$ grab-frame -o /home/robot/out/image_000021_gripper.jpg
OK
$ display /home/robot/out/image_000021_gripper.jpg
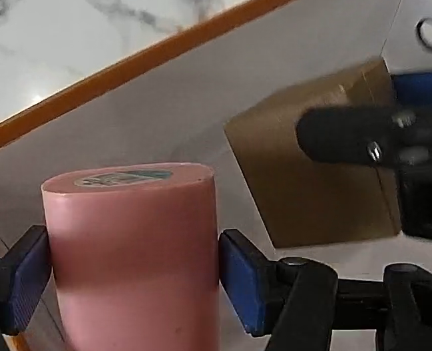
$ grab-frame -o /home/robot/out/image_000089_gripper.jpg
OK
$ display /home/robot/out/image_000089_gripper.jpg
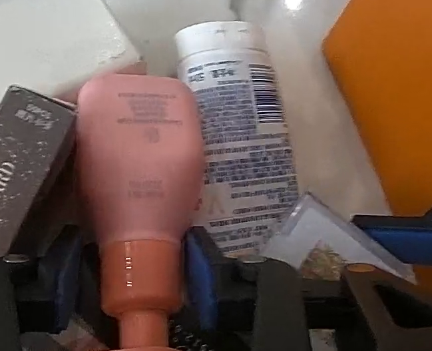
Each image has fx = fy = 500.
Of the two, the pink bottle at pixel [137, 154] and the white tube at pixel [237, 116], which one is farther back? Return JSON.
{"value": "white tube"}
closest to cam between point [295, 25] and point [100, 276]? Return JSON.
{"value": "point [100, 276]"}
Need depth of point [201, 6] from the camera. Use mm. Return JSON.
{"value_mm": 248}
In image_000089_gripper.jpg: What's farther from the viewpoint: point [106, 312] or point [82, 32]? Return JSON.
{"value": "point [82, 32]"}
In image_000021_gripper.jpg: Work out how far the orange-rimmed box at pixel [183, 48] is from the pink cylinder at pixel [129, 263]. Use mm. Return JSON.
{"value_mm": 114}
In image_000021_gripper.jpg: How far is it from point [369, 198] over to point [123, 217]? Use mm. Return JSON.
{"value_mm": 91}
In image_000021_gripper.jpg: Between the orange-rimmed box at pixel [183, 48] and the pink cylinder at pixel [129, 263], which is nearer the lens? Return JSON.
{"value": "pink cylinder"}
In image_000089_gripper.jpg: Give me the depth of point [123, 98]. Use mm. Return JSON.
{"value_mm": 165}
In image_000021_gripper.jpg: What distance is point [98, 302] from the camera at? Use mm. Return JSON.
{"value_mm": 128}
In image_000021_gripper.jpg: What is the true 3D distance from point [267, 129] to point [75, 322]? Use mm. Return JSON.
{"value_mm": 99}
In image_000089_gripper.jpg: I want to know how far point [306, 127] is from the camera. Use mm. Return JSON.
{"value_mm": 236}
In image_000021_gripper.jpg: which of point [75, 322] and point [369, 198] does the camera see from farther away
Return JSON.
{"value": "point [369, 198]"}
